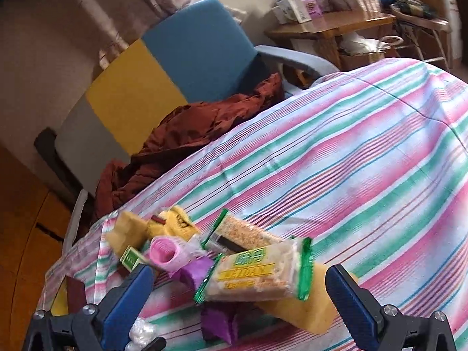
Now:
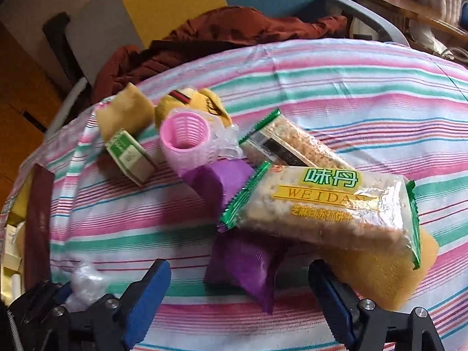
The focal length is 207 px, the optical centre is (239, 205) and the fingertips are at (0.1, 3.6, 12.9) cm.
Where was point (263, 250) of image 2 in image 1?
[222, 312]
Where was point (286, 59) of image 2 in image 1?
[230, 154]
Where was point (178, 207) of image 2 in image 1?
[178, 295]
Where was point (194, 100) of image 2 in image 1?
[168, 220]
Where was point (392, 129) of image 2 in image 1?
[317, 183]
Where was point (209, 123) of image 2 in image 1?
[177, 241]
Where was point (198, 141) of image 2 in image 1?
[173, 255]
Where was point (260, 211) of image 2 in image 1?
[213, 289]
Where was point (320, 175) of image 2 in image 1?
[243, 258]
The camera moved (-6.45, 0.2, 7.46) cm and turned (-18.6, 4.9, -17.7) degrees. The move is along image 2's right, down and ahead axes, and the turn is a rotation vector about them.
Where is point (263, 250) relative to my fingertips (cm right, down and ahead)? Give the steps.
Same point in image 1: (222, 312)
Lens distortion: too large to triangulate
Estimated depth ≈ 11.7 cm
Right of the camera = (x - centre x) * depth / focal length = (263 - 239) * 11.7 / 207 = 1.4 cm
Down from the camera = (y - centre y) * depth / focal length = (250 - 205) * 11.7 / 207 = 2.5 cm
From the fingertips = (right, down, depth) - fingertips = (1.4, 2.5, 11.7) - (0.1, 3.6, 12.9) = (1.3, -1.1, -1.2) cm
Is that point where the fingertips would close? maybe
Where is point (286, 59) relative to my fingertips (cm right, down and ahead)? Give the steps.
Same point in image 1: (230, 154)
Lens distortion: too large to triangulate
Estimated depth ≈ 22.7 cm
Right of the camera ≈ 6.5 cm
Down from the camera ≈ -19.9 cm
From the fingertips = (right, down, depth) - fingertips = (6.5, -19.9, 22.7) - (0.1, 3.6, 12.9) = (6.4, -23.5, 9.8) cm
Is that point where the fingertips would close? no
